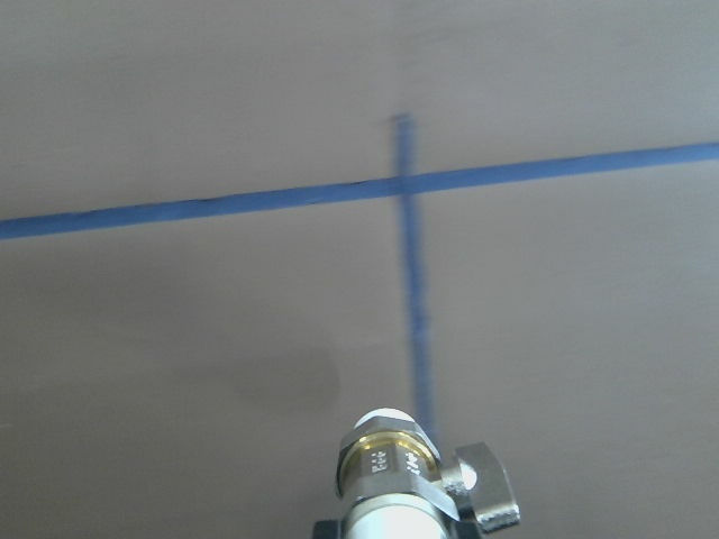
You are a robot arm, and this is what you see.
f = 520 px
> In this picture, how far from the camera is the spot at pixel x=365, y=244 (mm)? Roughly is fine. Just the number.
276
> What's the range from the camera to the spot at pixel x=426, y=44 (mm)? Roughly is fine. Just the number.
280
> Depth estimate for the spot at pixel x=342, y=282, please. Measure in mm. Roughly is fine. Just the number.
274
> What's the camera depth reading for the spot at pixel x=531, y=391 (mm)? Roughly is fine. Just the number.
283
